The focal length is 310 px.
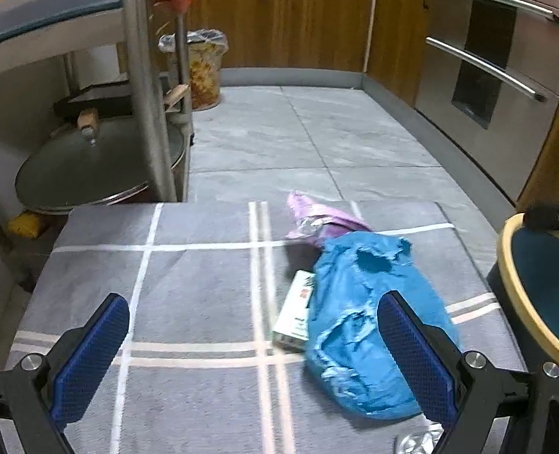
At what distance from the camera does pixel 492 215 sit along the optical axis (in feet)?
2.49

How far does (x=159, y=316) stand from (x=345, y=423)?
18.5 cm

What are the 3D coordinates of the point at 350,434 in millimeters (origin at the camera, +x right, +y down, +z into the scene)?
(58, 160, 196)

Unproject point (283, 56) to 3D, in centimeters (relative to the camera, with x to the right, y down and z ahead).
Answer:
(3.4, -80.3, 131.3)

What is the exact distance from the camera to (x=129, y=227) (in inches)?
13.21

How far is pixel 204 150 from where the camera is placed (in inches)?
36.16

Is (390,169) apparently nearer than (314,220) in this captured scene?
No

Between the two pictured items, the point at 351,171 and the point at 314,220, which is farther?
the point at 351,171

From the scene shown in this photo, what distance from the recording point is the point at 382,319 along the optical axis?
4.29 inches

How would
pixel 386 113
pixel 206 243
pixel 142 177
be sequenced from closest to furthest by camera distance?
pixel 206 243 → pixel 142 177 → pixel 386 113

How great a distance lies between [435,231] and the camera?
370 mm

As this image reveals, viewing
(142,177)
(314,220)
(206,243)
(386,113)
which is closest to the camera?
(314,220)

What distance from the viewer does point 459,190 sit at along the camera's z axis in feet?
2.87

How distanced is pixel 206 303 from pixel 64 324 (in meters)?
0.14

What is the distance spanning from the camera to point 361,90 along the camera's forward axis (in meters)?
1.50

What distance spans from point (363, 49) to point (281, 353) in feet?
5.05

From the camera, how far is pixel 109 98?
584 mm

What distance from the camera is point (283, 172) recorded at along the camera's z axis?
0.86 meters

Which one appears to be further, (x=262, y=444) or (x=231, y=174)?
(x=231, y=174)

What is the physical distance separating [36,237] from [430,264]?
0.51m

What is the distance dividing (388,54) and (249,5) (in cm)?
65.3

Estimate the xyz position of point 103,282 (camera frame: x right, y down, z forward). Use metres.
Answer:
(-0.177, 0.059, 0.275)

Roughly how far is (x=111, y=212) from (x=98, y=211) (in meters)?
0.02
